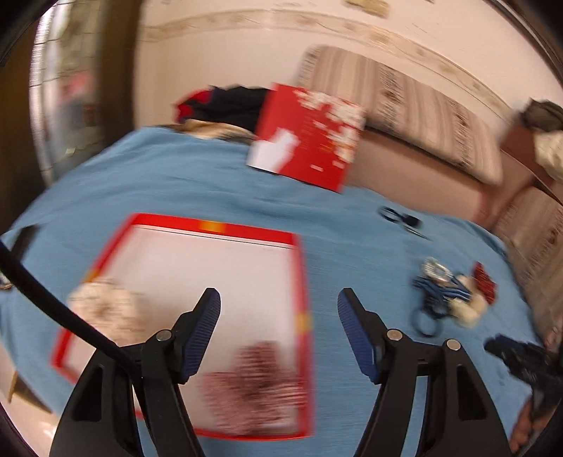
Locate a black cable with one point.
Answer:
(53, 302)

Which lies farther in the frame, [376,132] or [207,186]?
[376,132]

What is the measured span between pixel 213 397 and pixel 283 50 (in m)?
0.990

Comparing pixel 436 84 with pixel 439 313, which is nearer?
pixel 439 313

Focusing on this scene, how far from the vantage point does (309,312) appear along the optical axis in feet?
0.832

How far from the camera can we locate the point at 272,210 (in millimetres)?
384

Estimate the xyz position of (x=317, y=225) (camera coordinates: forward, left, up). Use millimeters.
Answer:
(386, -68, 20)

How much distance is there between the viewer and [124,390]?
1.77 inches

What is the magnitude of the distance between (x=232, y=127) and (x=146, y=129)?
0.295m

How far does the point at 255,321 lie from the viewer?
22.6cm

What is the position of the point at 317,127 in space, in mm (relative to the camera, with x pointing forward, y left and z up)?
(465, -89, 259)

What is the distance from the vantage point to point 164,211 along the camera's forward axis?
339 mm

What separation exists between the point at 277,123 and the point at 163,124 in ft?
1.382

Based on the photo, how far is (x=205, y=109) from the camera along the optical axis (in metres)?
0.661

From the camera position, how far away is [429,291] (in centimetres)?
29.9

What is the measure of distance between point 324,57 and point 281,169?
1.294 feet

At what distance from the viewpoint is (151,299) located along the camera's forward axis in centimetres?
21.6

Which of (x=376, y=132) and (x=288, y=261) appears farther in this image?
(x=376, y=132)
